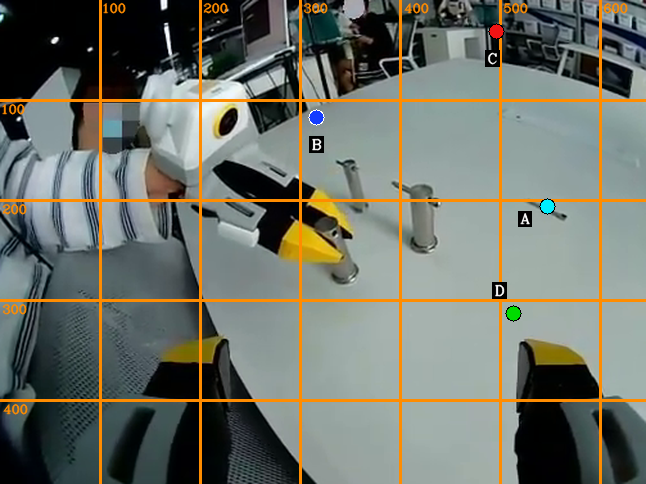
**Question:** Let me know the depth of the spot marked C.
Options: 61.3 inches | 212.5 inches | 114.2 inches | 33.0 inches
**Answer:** 114.2 inches

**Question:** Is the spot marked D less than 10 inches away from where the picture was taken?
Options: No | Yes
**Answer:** Yes

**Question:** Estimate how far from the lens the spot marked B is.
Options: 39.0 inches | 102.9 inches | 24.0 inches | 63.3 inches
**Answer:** 24.0 inches

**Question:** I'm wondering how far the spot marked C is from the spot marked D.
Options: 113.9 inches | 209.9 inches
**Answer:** 209.9 inches

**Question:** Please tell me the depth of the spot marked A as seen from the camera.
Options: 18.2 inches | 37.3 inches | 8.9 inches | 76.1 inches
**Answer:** 8.9 inches

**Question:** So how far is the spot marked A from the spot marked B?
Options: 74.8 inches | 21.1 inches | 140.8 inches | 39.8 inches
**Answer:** 21.1 inches

